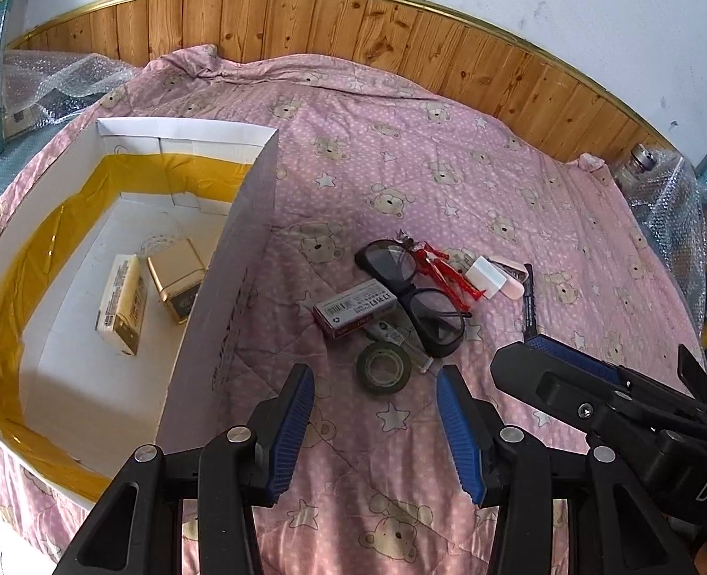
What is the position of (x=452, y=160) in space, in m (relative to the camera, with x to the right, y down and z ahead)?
(0.165, -0.215, 0.504)

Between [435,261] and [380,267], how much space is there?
0.07 meters

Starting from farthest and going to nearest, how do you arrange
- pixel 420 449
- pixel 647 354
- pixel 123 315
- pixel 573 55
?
1. pixel 573 55
2. pixel 647 354
3. pixel 420 449
4. pixel 123 315

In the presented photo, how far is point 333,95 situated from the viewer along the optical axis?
52.9 centimetres

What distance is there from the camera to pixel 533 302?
0.35 metres

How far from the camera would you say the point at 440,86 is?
54.9 cm

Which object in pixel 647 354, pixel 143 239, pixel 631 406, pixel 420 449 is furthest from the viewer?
pixel 647 354

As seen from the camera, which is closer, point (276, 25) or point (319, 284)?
point (319, 284)

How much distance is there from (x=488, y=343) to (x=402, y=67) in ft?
1.75

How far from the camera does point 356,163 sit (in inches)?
17.71

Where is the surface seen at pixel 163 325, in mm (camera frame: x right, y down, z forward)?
(-180, 35, 268)

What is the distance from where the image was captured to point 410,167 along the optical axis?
47.0 cm

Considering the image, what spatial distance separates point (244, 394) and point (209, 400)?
0.06 metres

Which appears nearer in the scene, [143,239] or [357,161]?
[143,239]

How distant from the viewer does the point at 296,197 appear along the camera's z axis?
0.39 m

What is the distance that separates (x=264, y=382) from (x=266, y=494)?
209mm

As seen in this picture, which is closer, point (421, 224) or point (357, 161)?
point (421, 224)

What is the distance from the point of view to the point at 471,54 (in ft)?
1.57

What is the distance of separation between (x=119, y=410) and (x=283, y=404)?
23.3 centimetres

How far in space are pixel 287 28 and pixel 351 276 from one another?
0.51 meters

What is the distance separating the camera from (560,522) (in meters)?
0.22

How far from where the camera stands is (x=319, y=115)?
484 mm

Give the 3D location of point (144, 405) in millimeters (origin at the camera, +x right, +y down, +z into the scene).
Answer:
(-183, 101, 226)
